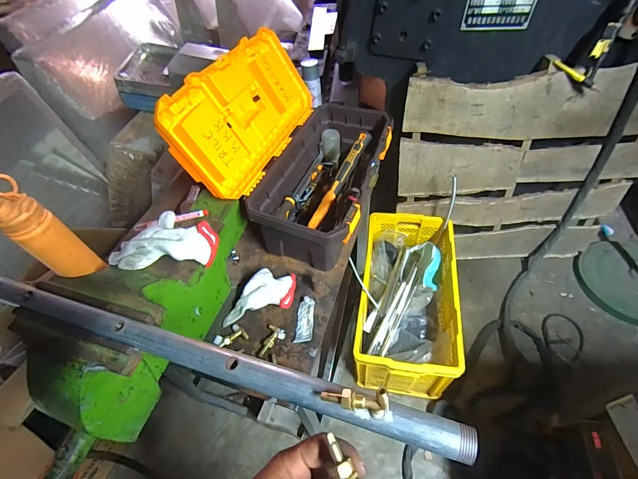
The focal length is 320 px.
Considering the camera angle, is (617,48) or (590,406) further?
(590,406)

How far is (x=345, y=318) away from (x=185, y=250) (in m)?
0.946

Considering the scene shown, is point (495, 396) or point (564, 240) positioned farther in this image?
point (564, 240)

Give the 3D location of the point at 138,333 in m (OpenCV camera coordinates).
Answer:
(-0.217, 0.114, 0.390)

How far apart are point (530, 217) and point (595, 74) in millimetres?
597

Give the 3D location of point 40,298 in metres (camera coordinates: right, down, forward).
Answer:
(-0.373, 0.079, 0.434)

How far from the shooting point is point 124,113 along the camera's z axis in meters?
1.995

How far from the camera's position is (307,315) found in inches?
25.39

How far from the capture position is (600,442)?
2.664 feet

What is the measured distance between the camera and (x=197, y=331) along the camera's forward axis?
59.9 cm

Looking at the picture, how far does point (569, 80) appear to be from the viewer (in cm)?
102.1

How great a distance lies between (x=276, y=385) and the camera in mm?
340

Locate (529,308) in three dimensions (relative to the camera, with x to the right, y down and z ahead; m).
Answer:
(0.953, 0.314, 1.466)

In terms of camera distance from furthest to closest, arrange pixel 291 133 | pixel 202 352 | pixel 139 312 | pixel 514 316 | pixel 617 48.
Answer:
1. pixel 514 316
2. pixel 617 48
3. pixel 291 133
4. pixel 139 312
5. pixel 202 352

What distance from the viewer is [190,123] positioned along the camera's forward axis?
58.4 cm

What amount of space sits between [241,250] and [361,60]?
0.795 metres

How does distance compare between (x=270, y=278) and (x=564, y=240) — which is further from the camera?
(x=564, y=240)

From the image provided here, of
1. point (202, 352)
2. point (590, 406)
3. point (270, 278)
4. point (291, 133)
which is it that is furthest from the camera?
point (590, 406)

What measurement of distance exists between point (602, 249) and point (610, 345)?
19.57 inches

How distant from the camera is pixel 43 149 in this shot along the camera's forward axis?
5.379 ft

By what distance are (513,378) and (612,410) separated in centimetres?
60.7

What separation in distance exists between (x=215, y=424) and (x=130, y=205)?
110.2 cm

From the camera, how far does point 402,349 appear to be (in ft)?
3.912
